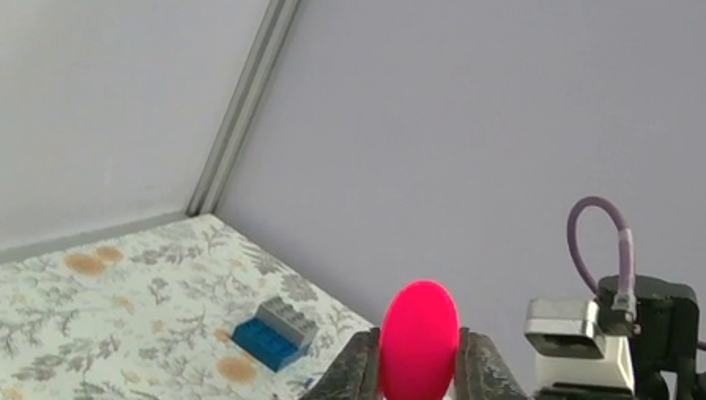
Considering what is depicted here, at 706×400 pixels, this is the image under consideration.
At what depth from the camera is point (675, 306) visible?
16.66 inches

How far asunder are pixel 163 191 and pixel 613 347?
67.3 cm

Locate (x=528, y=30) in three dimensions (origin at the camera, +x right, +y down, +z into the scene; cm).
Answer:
(20.6, -19.6, 79.0)

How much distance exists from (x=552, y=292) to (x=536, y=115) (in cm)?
21.6

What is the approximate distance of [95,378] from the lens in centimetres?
60.5

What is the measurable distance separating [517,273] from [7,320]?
55.0 centimetres

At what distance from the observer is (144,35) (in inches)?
29.43

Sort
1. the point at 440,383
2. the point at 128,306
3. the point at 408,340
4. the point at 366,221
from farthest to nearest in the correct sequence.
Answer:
the point at 366,221
the point at 128,306
the point at 408,340
the point at 440,383

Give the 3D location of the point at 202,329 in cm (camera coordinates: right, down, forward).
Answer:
(-15.7, 13.9, 73.2)

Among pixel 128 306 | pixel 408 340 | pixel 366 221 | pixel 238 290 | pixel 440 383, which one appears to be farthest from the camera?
pixel 366 221

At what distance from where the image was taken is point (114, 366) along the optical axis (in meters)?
0.628

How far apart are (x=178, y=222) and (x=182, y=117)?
13.9cm

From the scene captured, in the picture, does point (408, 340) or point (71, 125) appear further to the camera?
point (71, 125)

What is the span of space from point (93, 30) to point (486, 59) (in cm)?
42.2

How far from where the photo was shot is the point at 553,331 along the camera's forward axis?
37.5 cm

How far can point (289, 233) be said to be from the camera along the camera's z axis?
37.97 inches

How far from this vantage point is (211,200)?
99.3 centimetres

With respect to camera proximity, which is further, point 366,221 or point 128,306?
point 366,221

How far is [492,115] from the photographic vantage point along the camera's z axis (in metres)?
0.821

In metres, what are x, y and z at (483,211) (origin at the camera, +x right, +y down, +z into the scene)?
(0.164, 0.016, 0.841)

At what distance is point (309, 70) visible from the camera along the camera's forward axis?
917 mm

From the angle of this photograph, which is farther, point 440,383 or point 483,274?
point 483,274

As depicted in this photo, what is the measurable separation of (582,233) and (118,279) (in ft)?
1.734
